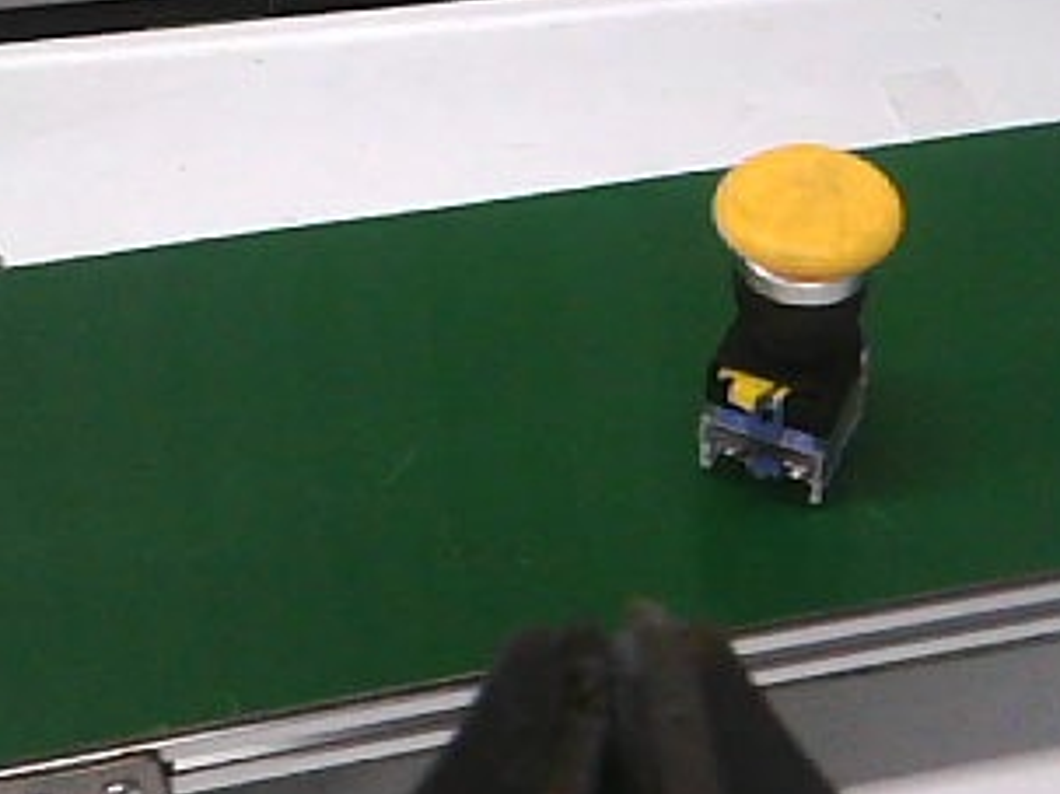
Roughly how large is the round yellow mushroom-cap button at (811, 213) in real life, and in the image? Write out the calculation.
Physical span ≈ 3.8 cm
Endpoints: (715, 213), (904, 213)
Span in pixels = 904 − 715 = 189 px
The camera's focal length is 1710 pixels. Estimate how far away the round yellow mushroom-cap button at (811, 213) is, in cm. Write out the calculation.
Distance = focal length × physical span ÷ span in pixels = 1710 × 3.8 ÷ 189 = 34.4 cm
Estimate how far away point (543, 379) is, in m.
0.412
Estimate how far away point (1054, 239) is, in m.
0.447
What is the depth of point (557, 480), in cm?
38.8
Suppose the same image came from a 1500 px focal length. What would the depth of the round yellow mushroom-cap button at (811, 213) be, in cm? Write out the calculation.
Distance = focal length × physical span ÷ span in pixels = 1500 × 3.8 ÷ 189 = 30.2 cm
